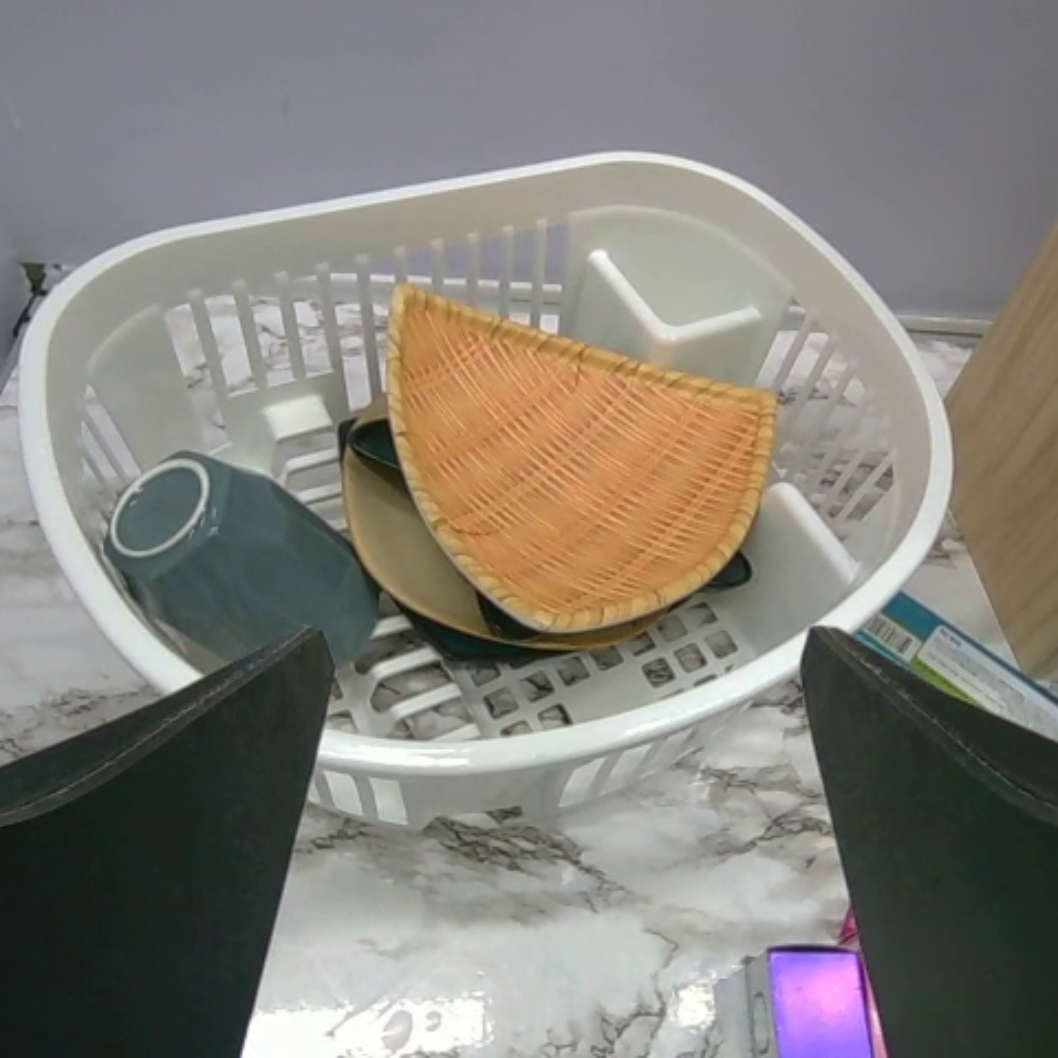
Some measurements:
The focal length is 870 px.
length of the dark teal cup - 127 mm
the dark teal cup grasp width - 77 mm
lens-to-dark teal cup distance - 349 mm
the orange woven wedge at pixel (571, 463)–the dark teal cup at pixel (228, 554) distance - 200 mm
